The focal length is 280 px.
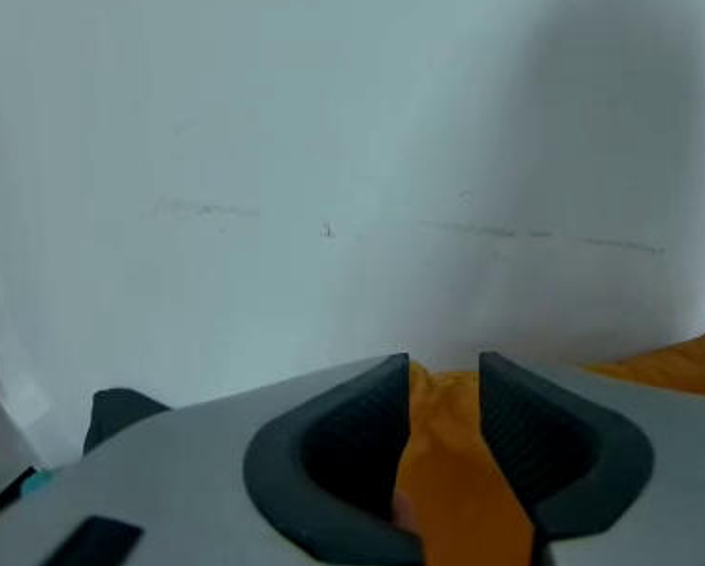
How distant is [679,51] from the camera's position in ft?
0.302

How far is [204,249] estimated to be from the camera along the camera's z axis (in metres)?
0.286

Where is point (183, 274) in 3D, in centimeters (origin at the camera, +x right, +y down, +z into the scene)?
(-17.8, -0.3, 30.5)

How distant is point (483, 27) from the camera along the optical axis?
15.1 centimetres

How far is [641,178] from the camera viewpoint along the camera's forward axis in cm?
15.6

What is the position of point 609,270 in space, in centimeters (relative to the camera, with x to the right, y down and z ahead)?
(23.4, 0.0, 19.6)

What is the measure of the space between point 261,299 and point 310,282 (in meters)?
0.057

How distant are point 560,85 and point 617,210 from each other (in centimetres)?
12.6

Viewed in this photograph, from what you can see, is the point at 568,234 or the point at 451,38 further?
the point at 568,234

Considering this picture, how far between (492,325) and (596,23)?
300 millimetres

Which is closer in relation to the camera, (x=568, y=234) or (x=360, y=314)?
(x=568, y=234)

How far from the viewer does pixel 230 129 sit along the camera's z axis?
236 millimetres

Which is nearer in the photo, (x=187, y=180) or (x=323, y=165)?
(x=323, y=165)

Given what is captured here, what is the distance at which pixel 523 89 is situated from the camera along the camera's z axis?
0.162 m

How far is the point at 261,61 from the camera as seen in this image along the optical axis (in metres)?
0.209

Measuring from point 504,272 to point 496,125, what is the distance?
12.7 centimetres

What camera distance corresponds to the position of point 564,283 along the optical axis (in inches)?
8.35

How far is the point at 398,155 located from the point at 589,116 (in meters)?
0.169

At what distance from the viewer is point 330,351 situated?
0.964ft

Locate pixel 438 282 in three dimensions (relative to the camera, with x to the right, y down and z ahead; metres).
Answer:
(0.072, 0.001, 0.239)

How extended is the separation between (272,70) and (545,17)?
0.241m
